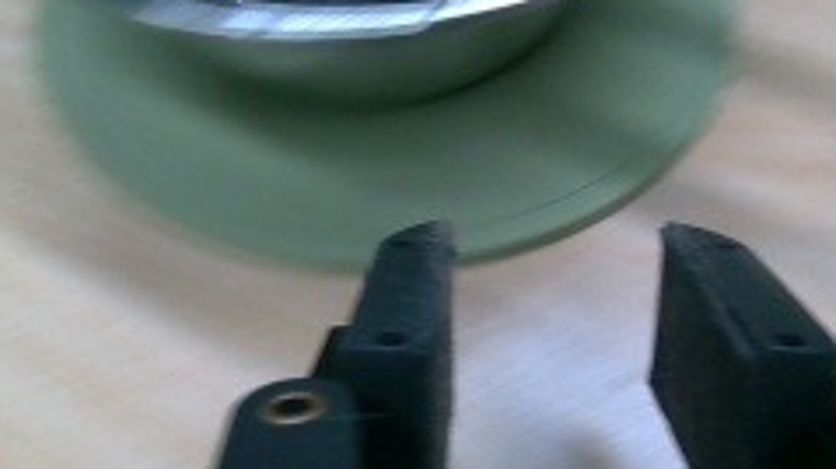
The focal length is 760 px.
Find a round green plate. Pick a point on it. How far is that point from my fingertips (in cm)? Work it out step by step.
Where the fingertips would meet: at (555, 306), depth ~ 11.2 cm
Round green plate: at (292, 176), depth ~ 14.7 cm
Forward = object depth - fingertip depth = 14.7 - 11.2 = 3.5 cm
Right of the fingertips ~ -4.8 cm
Down from the fingertips ~ -2.3 cm
Total distance = sqrt(forward**2 + right**2 + down**2) = sqrt(3.5**2 + (-4.8)**2 + (-2.3)**2) = 6.4 cm
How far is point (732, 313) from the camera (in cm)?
7.6
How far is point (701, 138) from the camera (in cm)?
16.2
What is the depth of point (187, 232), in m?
0.144
